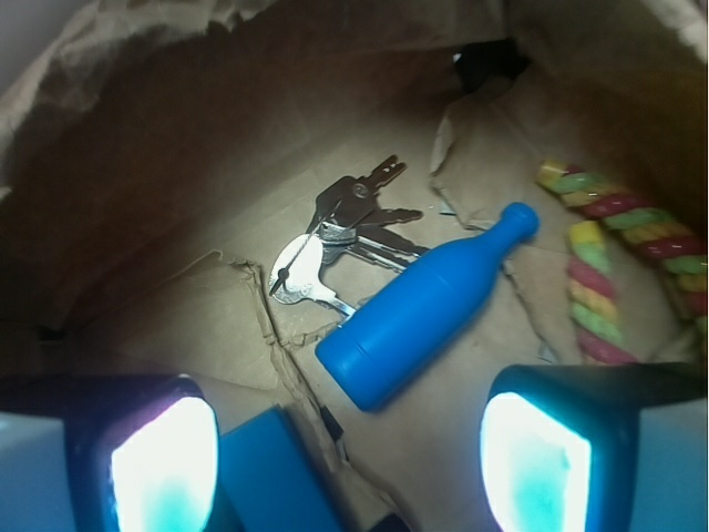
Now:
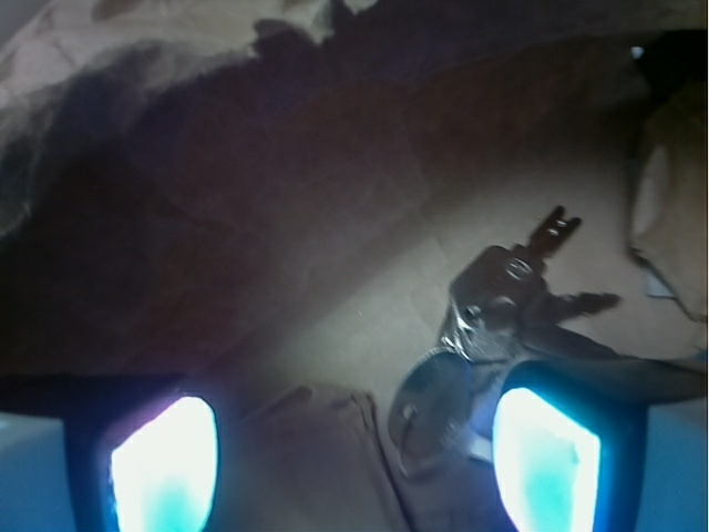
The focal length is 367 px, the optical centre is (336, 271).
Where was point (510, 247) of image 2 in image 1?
[357, 177]
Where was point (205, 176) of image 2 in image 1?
[159, 104]
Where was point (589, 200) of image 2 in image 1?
[412, 152]
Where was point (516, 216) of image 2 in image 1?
[365, 159]
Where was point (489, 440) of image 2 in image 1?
[334, 292]
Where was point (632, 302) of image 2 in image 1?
[429, 216]
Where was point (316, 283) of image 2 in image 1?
[229, 192]
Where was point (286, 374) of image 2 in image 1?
[204, 252]
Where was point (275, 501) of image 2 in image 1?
[191, 333]
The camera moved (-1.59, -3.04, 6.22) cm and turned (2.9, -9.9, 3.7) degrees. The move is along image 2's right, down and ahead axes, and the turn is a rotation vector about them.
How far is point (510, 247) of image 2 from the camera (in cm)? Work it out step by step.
Match in image 1: (357, 177)
Lens distortion: small
Without the rotation = (357, 177) rotated by (-2.9, 9.9, -3.7) degrees = (416, 191)
Parallax in x = 416 - 510 = -94 px
Pixels from centre = 416 - 336 = 80 px
Depth = (focal length * move right - pixels from centre * move ahead) / parallax = (367 * (-1.59) - 80 * 6.22) / (-94) = (-583.53 - 497.6) / (-94) = -1081.13 / (-94) = 11.5 cm
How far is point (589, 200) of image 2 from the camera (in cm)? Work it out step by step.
Match in image 1: (412, 152)
Lens distortion: too large to triangulate
Estimated depth ~ 11.2 cm
